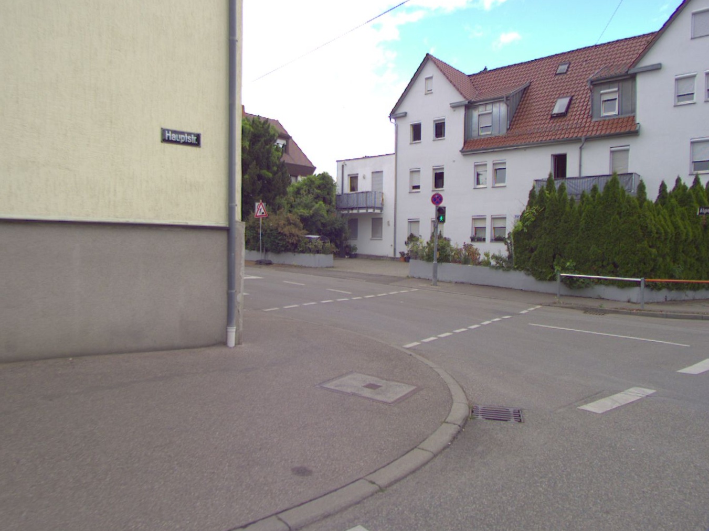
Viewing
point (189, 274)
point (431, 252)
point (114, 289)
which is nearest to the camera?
point (114, 289)

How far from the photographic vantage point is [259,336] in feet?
25.3

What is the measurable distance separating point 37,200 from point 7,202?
288mm

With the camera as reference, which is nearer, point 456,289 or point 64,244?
point 64,244

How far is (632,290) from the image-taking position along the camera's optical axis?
1587 centimetres

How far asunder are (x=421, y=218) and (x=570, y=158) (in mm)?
8963

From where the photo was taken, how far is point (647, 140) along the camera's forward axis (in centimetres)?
2472

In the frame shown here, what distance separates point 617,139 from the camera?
25485mm

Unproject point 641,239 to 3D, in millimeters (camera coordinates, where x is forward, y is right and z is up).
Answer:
(15662, 8230, 713)

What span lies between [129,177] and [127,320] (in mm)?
1693

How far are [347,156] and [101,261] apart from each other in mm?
30887

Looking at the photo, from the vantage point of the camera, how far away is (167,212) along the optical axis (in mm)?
6530

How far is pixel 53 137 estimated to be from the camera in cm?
563

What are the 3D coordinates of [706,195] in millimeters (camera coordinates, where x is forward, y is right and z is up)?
(17482, 11173, 2152)

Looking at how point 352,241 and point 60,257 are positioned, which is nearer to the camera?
point 60,257

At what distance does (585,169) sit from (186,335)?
2445 centimetres

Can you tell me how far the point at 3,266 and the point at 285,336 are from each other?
12.8 feet

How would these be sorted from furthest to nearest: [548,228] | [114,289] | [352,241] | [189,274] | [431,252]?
[352,241] > [431,252] > [548,228] > [189,274] > [114,289]

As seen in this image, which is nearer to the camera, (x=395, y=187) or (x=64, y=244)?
(x=64, y=244)

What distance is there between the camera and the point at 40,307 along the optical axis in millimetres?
5567

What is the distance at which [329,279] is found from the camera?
61.0ft

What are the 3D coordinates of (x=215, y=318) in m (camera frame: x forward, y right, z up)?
(6.96, -1.88, -0.69)

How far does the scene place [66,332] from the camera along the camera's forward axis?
5.77 meters
